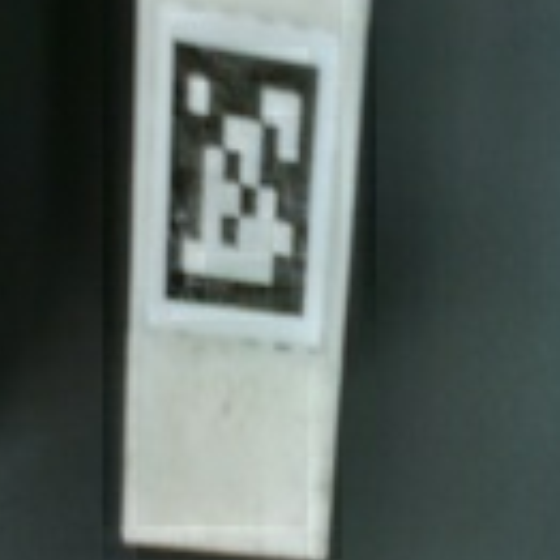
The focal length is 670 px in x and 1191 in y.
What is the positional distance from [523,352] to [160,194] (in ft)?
0.260

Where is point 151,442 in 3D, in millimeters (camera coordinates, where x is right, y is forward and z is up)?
(-18, 96, -13)

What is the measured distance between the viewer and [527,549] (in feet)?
0.464

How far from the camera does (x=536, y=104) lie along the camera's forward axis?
0.425ft

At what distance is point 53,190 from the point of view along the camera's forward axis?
0.389 feet

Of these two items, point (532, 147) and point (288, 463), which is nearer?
point (288, 463)

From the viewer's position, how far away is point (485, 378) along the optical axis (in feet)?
0.444

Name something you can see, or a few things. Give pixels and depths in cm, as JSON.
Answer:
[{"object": "leg", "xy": [232, 237], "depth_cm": 9.4}]

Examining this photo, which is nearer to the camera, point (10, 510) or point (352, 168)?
point (352, 168)

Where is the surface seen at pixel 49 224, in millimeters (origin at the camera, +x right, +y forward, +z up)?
(-41, 119, 6)

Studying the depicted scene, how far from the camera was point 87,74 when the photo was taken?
0.384ft

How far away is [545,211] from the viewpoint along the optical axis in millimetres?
132

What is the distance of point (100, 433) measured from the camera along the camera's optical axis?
12.5 centimetres

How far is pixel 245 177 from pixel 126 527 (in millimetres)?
34

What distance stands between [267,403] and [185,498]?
0.014 meters

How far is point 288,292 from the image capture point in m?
0.096

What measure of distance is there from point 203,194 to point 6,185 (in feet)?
0.148

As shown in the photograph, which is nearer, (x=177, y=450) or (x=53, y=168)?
(x=177, y=450)
